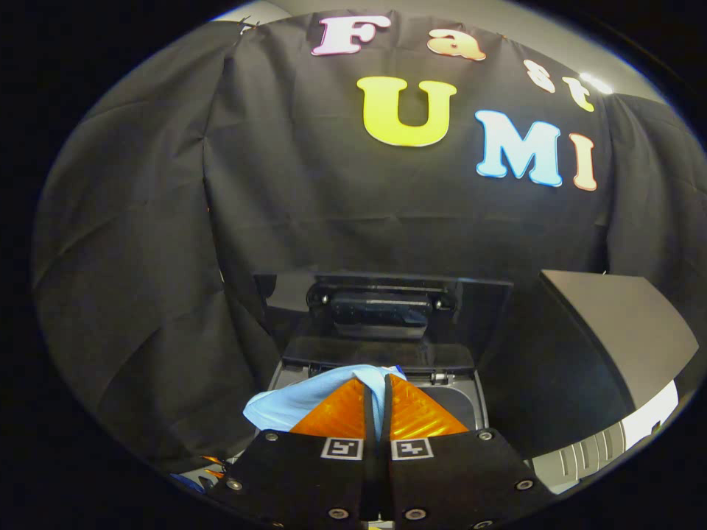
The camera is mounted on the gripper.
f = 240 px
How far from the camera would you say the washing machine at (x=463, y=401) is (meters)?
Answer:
0.323 meters
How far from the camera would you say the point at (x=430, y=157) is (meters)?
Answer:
0.666 meters
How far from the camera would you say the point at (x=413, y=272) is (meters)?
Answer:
0.840 meters
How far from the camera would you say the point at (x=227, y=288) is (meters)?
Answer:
0.707 meters
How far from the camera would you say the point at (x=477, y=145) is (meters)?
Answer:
0.626 meters
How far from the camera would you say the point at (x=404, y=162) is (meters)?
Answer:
0.678 meters
